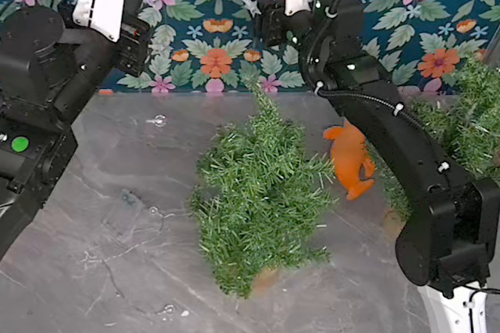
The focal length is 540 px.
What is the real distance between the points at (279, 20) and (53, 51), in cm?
45.9
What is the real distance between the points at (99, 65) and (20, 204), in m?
0.166
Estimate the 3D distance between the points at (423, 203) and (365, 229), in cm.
44.5
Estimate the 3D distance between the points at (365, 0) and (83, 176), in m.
0.665
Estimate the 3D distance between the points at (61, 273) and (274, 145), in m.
0.491
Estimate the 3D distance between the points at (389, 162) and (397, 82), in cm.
63.9
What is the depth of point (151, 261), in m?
0.974
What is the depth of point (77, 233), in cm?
101.2
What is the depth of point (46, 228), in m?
1.021
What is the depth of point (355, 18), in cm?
71.8
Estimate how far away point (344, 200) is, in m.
1.041
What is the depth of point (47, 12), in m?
0.480
